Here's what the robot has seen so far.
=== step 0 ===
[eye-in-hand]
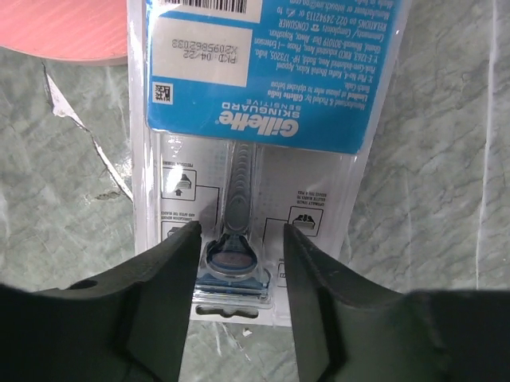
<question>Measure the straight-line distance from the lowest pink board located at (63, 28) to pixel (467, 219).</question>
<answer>Approximately 21.4cm</answer>
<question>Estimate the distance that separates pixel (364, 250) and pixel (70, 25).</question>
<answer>Approximately 17.4cm</answer>
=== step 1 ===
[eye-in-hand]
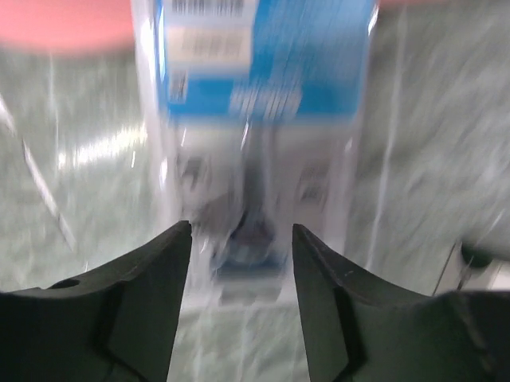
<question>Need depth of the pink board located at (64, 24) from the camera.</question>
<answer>Approximately 12.7cm</answer>
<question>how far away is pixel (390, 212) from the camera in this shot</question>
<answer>Approximately 19.0cm</answer>
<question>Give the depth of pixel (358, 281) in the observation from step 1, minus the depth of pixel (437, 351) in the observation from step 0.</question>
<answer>5.0cm</answer>
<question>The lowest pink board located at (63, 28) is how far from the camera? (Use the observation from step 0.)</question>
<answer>Approximately 12.0cm</answer>
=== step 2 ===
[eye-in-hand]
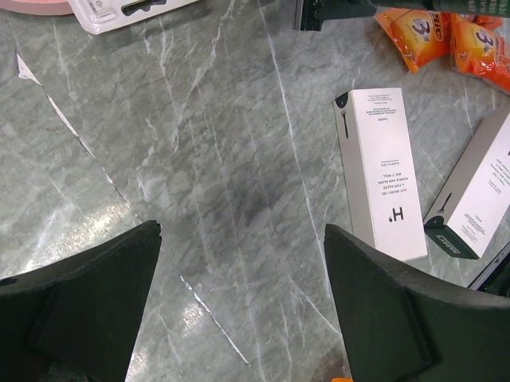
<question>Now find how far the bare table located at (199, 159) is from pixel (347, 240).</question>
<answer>Approximately 18.7cm</answer>
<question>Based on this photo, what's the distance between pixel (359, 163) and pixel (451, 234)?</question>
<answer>Approximately 12.2cm</answer>
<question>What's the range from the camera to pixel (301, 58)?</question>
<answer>Approximately 31.1cm</answer>
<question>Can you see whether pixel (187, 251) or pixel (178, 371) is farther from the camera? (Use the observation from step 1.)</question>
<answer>Pixel (178, 371)</answer>
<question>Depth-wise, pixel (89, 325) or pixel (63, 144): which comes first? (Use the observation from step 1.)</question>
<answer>Pixel (89, 325)</answer>
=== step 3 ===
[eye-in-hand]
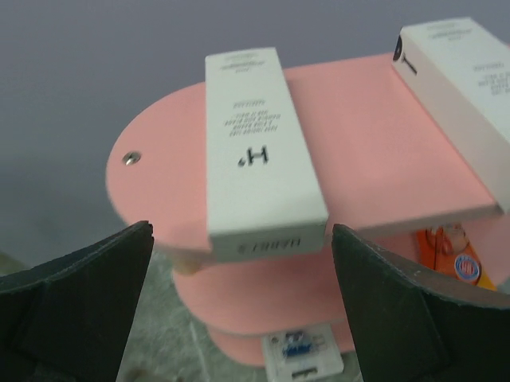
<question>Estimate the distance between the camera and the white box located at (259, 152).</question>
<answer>Approximately 17.3cm</answer>
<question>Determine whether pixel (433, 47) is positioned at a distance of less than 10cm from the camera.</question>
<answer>No</answer>
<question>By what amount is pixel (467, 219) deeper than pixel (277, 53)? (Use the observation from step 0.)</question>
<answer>Approximately 6.7cm</answer>
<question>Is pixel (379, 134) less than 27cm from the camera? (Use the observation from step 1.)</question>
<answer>Yes</answer>
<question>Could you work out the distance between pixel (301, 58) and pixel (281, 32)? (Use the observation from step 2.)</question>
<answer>Approximately 3.2cm</answer>
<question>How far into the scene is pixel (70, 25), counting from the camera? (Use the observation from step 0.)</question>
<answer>Approximately 12.0cm</answer>
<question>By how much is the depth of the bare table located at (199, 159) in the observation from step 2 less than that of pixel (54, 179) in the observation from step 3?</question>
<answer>17.2cm</answer>
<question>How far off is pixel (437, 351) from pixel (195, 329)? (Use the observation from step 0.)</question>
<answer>Approximately 17.9cm</answer>
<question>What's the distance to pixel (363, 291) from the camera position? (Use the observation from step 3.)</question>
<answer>Approximately 10.6cm</answer>
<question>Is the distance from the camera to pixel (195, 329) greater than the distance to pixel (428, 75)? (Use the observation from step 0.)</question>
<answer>Yes</answer>
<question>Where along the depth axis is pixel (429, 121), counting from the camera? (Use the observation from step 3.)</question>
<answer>Approximately 22.6cm</answer>
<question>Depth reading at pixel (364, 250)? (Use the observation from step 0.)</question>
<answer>Approximately 17.5cm</answer>
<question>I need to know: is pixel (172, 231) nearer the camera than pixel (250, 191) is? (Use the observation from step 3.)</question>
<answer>No</answer>
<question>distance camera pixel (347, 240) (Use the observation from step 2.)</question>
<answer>Approximately 11.6cm</answer>
